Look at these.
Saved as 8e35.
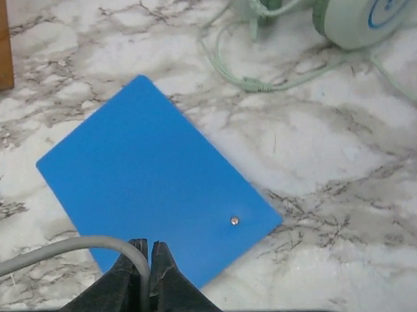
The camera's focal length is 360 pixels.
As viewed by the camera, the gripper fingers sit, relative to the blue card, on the right.
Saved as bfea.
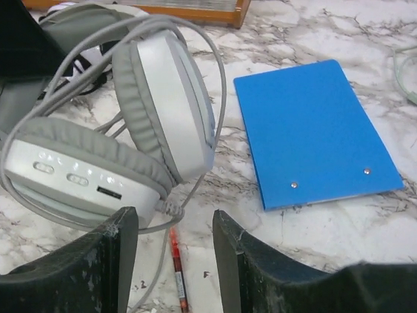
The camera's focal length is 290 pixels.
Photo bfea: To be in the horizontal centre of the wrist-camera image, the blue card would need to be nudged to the left.
